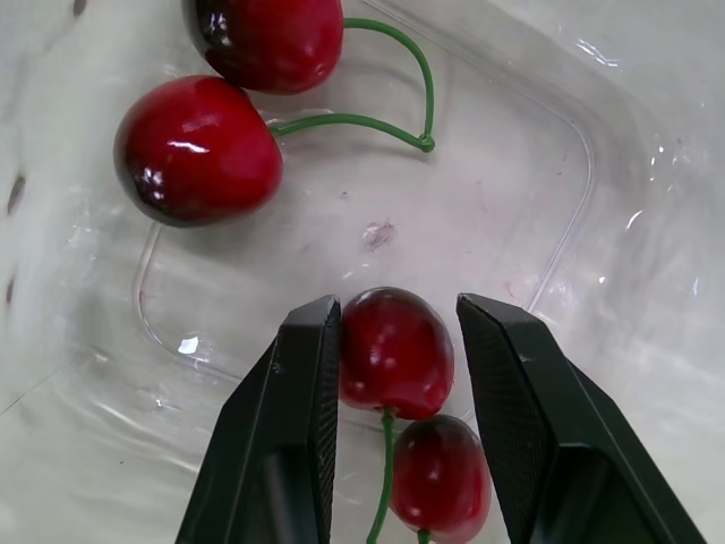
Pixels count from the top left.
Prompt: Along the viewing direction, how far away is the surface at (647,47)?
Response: ~118 mm.

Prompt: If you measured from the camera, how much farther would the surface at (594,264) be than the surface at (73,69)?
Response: ~32 mm.

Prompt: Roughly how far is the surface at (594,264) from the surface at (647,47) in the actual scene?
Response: ~60 mm.

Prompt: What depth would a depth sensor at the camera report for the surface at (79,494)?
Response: ~119 mm.

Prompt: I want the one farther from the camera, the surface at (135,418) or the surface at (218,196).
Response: The surface at (135,418).

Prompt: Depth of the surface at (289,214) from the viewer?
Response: ~112 mm.

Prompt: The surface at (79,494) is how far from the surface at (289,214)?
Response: ~95 mm.

